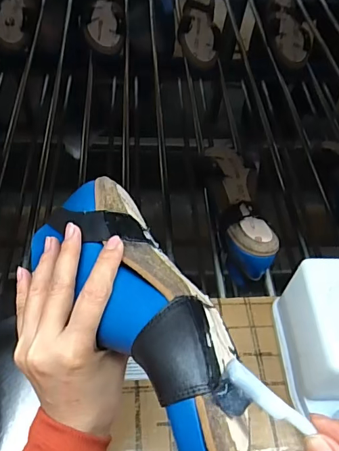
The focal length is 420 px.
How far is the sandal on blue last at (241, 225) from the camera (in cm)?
61.1
